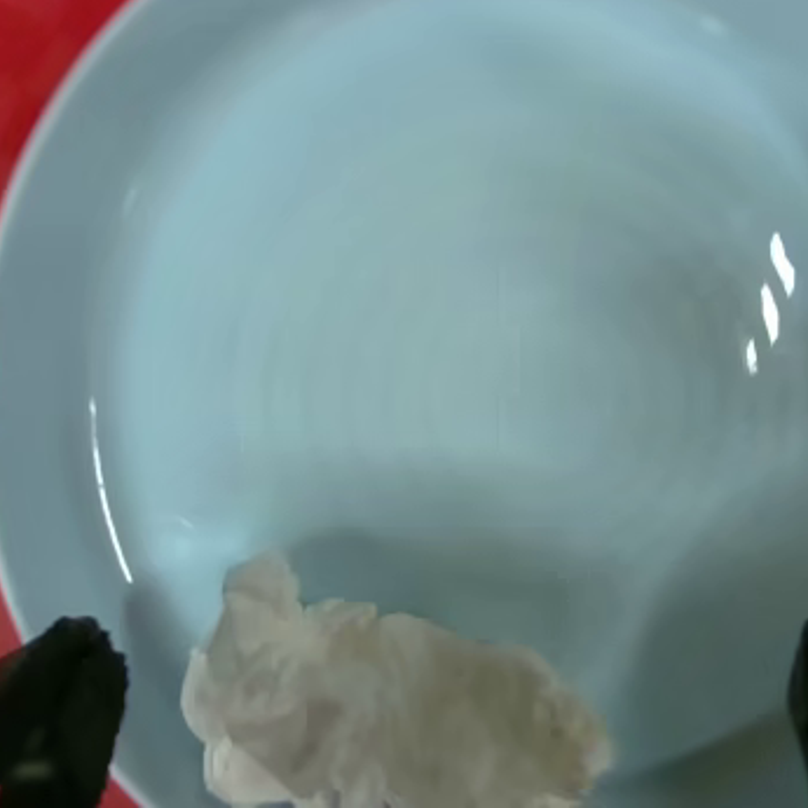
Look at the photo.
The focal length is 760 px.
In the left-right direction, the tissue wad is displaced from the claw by 1.4 centimeters to the left.
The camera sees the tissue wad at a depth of 11.2 centimeters.
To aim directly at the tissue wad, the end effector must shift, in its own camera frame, down.
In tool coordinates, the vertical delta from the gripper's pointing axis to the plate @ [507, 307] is 2.2 centimeters up.
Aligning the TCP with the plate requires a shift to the right.
